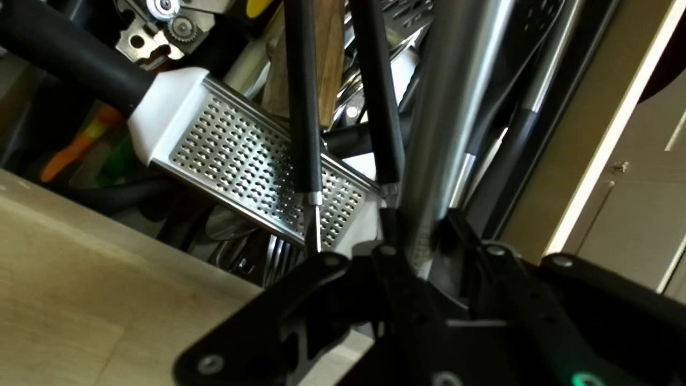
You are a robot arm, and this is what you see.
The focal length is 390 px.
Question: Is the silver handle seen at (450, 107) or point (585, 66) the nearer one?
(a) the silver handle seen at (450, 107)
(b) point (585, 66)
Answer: a

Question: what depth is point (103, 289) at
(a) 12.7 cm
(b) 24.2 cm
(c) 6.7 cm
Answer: a

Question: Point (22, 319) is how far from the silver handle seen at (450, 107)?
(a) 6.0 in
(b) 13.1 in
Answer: a

